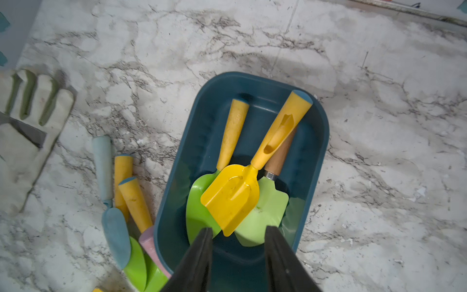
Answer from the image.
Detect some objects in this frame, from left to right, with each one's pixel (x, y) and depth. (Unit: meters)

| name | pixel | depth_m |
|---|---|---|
| blue toy shovel | [113, 222] | 0.245 |
| pink plastic tool | [146, 240] | 0.203 |
| yellow toy shovel | [235, 192] | 0.215 |
| dark teal plastic bin | [236, 267] | 0.230 |
| green shovel | [270, 209] | 0.231 |

